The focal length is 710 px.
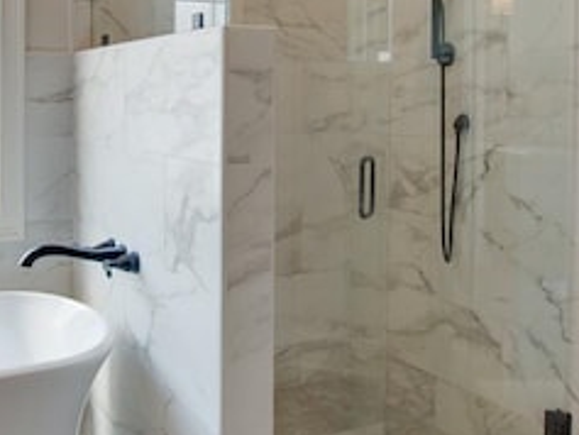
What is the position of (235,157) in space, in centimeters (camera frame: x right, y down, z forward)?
(-13, -14, 165)

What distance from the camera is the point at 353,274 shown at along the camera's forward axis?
2.34 m

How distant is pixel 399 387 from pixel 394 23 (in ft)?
4.52

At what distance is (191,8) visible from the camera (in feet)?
6.49

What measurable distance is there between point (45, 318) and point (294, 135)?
38.8 inches

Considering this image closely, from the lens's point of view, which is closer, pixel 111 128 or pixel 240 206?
pixel 240 206

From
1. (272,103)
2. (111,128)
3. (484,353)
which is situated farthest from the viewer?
(484,353)

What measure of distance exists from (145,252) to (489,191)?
4.16 ft

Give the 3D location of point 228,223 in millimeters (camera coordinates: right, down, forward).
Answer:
(-149, 10, 1678)

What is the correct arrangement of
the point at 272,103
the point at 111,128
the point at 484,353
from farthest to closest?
the point at 484,353 > the point at 111,128 > the point at 272,103

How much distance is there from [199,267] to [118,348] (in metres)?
0.70

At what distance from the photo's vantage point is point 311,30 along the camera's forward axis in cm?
232

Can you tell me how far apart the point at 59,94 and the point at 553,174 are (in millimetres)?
1720

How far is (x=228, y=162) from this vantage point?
1.64m

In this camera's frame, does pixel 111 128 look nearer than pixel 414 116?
Yes

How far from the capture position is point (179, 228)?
187 cm

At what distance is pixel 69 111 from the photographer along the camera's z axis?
2587 millimetres

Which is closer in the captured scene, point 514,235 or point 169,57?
point 169,57

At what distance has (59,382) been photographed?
1.75 meters

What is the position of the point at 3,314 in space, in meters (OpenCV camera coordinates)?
(-0.95, 0.32, 2.30)

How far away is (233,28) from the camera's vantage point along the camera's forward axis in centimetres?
160

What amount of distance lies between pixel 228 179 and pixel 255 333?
38 cm

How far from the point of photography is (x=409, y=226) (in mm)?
2852
